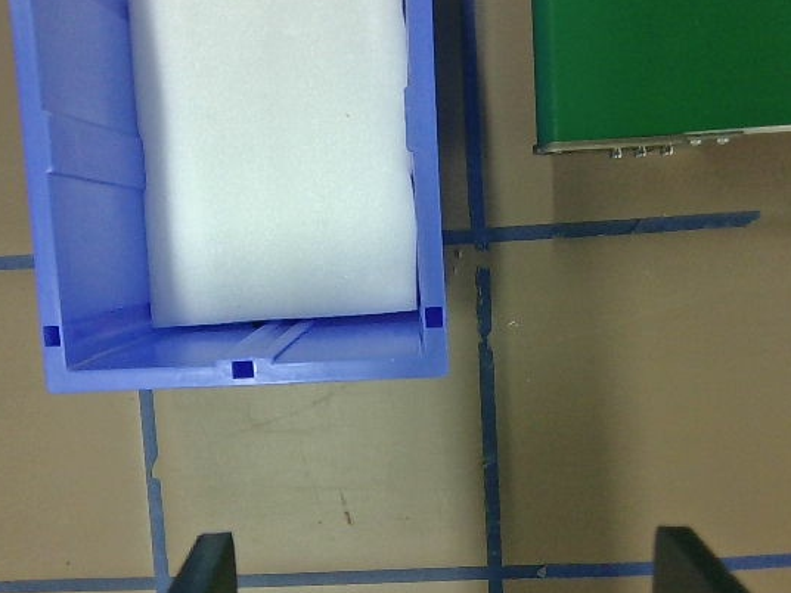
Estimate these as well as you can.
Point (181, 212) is 3.7cm above the table.
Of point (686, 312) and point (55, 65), point (55, 65) is higher.
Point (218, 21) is 3.3cm above the table.
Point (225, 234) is 3.7cm above the table.
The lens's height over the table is 46.4cm.
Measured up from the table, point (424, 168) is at 13.6cm.
